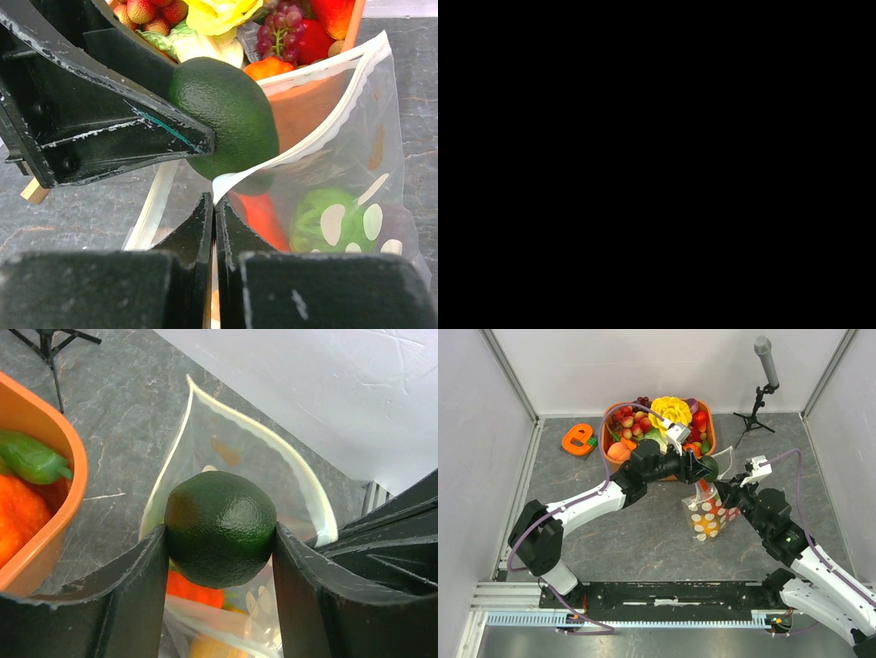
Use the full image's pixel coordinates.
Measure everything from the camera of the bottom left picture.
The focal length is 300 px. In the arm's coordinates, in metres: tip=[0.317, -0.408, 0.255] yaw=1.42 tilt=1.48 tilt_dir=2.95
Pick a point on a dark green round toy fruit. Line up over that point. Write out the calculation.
Dark green round toy fruit: pixel (220, 526)
Going straight down, the gripper lands at: (221, 531)
Offset right in the picture: about -0.011 m
Offset up in the picture: about -0.012 m
Picture right, in the arm's axes = (cos(yaw), sin(yaw)) = (cos(1.42), sin(1.42)) = (0.150, 0.989)
Picture up, in the arm's axes = (-sin(yaw), cos(yaw)) = (-0.989, 0.150)
Move = offset right * picture right + offset up * picture up = -0.011 * (0.150, 0.989) + (-0.012) * (-0.989, 0.150) = (0.010, -0.013) m
New position = tip + move = (0.317, -0.408) + (0.010, -0.013) = (0.327, -0.421) m
Distance to move = sqrt(0.010^2 + (-0.013)^2) = 0.016 m
Lined up before moving (within 0.02 m)? 0.016 < 0.02, so yes
